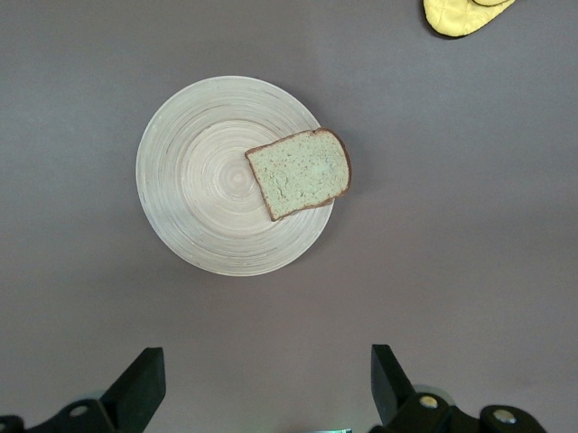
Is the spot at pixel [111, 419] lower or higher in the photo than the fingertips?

lower

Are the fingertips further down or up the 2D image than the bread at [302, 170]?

down

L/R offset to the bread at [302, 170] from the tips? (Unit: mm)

right 25mm

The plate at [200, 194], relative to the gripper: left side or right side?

left

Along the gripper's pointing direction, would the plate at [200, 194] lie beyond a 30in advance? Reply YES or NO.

NO

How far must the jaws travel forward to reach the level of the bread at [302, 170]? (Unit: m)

0.356m

